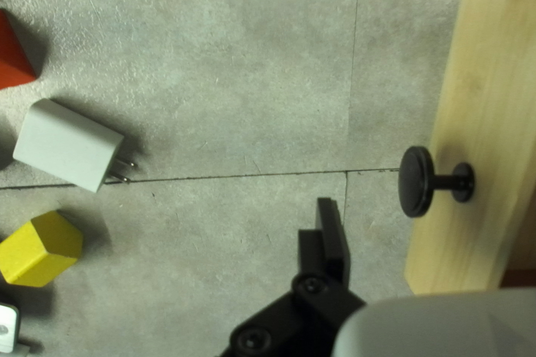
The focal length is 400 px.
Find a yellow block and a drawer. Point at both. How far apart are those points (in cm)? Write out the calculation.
Yellow block: at (39, 247), depth ≈ 26.2 cm
Drawer: at (495, 96), depth ≈ 14.7 cm
Difference across the image ≈ 25.0 cm
Depth difference = 26.2 - 14.7 = 11.5 cm
Distance = sqrt(difference across the image^2 + depth difference^2) = sqrt(25.0^2 + 11.5^2) = 27.5 cm
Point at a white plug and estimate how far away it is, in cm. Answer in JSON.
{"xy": [69, 145], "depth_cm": 24.5}
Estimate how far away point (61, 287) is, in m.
0.32
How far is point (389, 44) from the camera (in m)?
0.26
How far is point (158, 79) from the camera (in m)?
0.26
